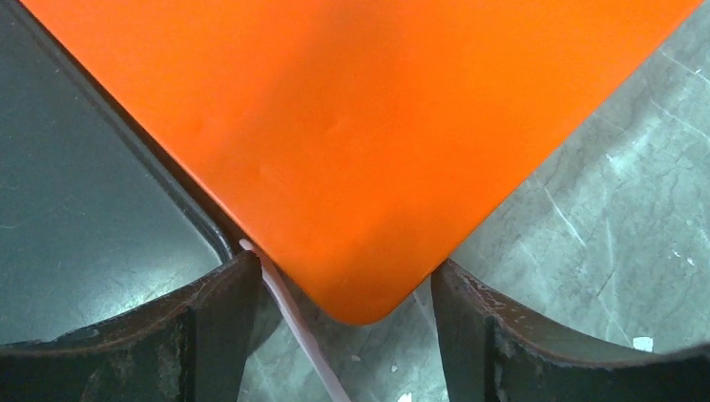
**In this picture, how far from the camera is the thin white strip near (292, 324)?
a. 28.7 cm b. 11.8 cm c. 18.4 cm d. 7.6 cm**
c

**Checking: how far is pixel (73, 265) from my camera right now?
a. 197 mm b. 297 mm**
a

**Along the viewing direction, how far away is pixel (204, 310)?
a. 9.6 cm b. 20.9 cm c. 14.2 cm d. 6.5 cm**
a

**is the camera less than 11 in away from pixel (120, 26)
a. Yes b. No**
a

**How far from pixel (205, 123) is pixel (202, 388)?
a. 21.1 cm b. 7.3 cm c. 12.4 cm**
b

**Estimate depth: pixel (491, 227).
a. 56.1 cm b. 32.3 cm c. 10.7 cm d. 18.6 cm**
d

